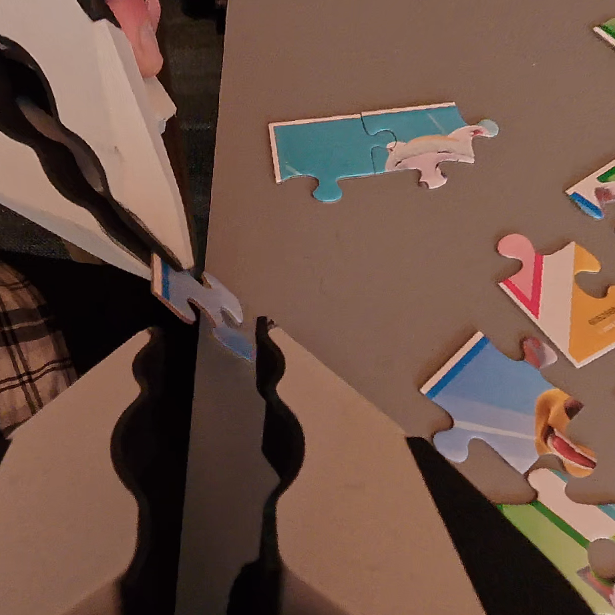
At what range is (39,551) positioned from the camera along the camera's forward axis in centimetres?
6.3

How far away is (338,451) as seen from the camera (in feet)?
0.30

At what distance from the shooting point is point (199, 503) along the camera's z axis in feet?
0.52

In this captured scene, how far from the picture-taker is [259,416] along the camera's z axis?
174 mm

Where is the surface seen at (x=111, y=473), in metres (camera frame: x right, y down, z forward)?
(-0.032, 0.027, 0.079)

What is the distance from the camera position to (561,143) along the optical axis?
0.24m

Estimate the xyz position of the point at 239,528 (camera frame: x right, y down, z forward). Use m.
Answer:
(-0.022, 0.068, 0.155)

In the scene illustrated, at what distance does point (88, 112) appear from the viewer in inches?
5.58

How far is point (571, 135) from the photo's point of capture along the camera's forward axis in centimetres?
24.8

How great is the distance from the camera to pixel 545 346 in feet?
0.64

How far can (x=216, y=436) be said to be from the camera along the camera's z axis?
0.17 metres
